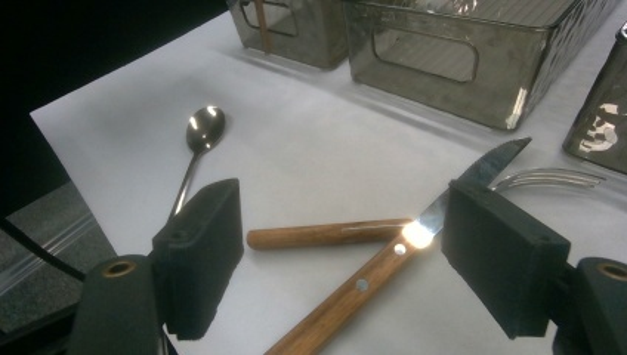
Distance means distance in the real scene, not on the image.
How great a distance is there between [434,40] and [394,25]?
32 mm

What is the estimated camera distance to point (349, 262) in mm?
186

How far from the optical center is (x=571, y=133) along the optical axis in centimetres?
19.7

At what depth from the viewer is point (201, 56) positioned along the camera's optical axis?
0.407 metres

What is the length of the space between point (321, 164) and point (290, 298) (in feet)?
0.335

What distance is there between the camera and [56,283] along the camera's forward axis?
1.035 metres

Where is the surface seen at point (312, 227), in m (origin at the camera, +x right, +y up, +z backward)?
(0.000, -0.029, -0.191)

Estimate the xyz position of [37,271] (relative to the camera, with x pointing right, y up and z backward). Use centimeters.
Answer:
(-93.1, -31.8, -108.0)

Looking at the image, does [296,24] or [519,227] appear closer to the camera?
[519,227]

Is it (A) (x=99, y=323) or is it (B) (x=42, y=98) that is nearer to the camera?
(A) (x=99, y=323)

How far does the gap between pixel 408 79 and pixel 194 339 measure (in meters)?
0.239

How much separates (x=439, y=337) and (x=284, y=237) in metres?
0.095

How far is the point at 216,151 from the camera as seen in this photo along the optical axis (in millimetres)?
277

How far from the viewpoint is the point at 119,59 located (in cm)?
101.1

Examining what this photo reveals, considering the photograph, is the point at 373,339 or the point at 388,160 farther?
the point at 388,160

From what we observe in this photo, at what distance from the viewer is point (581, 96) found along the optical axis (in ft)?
0.783

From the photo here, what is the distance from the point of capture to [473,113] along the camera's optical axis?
0.763 ft

